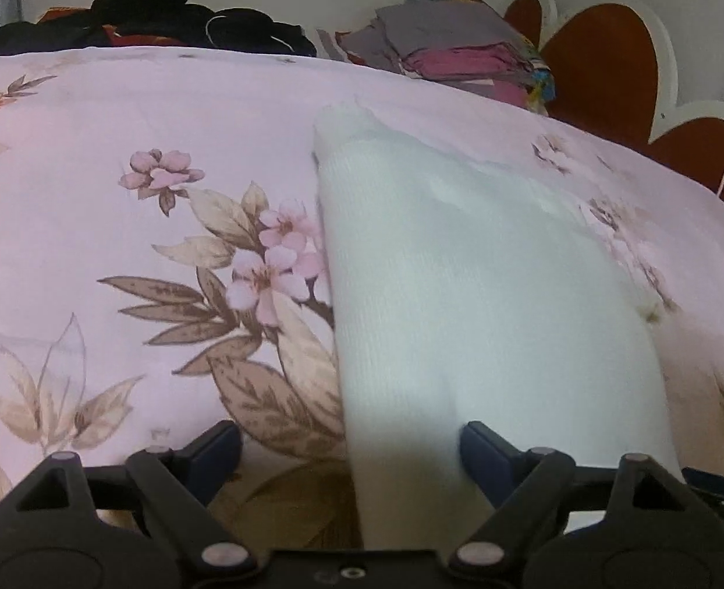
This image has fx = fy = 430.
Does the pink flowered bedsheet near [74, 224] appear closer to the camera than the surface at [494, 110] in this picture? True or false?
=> true
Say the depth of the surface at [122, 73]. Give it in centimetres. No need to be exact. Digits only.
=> 30
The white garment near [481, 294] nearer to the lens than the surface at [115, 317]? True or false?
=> false
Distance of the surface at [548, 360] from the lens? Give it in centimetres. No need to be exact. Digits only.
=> 18
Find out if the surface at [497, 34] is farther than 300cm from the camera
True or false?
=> false
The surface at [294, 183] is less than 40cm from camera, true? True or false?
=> true
